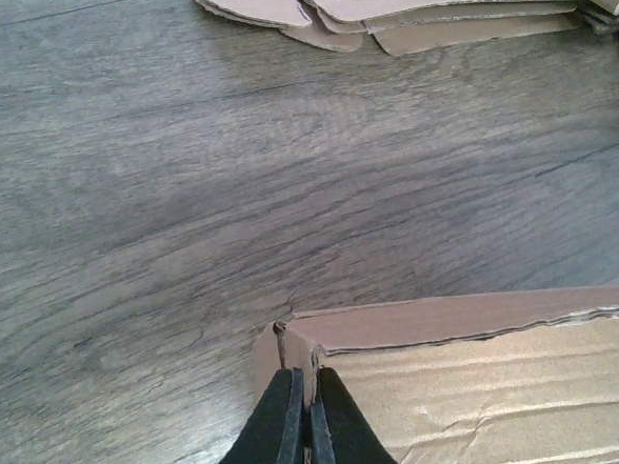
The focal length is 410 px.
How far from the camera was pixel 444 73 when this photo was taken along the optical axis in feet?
0.88

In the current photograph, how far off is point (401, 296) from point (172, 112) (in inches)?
6.26

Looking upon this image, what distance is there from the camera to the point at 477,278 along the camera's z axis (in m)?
0.23

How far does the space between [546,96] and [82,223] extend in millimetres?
297

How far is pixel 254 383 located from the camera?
19.0 centimetres

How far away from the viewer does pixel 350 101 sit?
9.76 inches

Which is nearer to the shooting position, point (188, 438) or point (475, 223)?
point (188, 438)

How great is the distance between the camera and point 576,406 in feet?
0.41

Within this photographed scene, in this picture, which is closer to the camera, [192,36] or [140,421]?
[140,421]

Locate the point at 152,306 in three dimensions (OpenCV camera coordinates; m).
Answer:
(-0.075, 0.036, 0.194)

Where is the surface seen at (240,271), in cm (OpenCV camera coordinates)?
(-3.5, 2.0, 20.8)

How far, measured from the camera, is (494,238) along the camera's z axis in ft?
0.80

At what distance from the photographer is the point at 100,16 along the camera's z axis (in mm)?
230

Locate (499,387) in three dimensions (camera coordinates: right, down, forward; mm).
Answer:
(57, 47, 122)

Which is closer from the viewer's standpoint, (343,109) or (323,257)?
(323,257)

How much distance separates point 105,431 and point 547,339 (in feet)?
0.59

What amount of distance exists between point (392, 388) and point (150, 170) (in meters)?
0.16

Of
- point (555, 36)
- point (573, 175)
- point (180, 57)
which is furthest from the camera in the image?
point (555, 36)

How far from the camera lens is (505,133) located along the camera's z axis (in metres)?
0.27

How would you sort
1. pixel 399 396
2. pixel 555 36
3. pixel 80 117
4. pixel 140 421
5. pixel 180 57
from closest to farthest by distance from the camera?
pixel 399 396 < pixel 140 421 < pixel 80 117 < pixel 180 57 < pixel 555 36

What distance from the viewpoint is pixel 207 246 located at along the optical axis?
8.17 inches

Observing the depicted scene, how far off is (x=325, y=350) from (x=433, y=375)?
34 mm

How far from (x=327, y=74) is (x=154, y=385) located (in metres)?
0.20
